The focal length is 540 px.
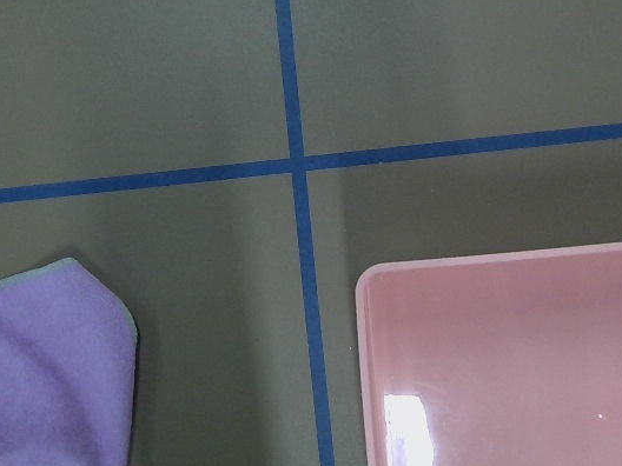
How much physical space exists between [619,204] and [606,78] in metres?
0.086

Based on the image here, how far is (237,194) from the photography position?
1.235ft

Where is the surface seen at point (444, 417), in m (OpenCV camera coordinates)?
(0.090, 0.124, 0.369)

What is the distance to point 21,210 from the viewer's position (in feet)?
1.261

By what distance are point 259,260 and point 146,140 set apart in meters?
0.114

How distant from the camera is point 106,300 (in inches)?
14.68

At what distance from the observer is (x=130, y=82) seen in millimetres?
378

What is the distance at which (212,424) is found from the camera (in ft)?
1.252

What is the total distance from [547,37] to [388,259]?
186 millimetres

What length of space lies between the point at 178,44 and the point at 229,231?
0.441 ft

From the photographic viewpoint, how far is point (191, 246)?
37.9 cm

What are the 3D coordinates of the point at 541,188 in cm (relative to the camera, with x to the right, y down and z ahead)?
(15.6, -3.0, 36.6)

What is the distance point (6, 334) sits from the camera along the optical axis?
381 millimetres

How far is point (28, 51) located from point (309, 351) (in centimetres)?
28.6

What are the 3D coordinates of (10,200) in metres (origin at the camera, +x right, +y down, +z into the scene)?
(-0.211, -0.023, 0.384)

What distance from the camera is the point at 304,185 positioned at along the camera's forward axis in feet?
1.228

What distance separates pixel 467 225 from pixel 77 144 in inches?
10.83

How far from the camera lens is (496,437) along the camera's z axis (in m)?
0.367
